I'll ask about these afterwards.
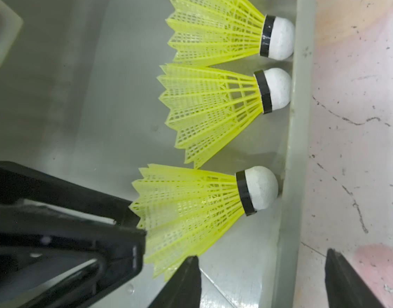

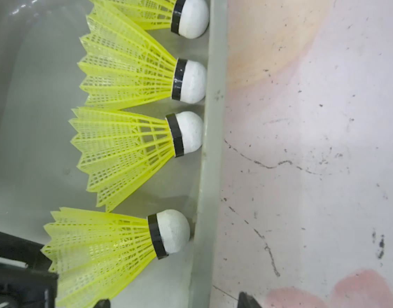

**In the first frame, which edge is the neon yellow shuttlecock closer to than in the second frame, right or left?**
Right

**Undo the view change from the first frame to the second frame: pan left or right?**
Left

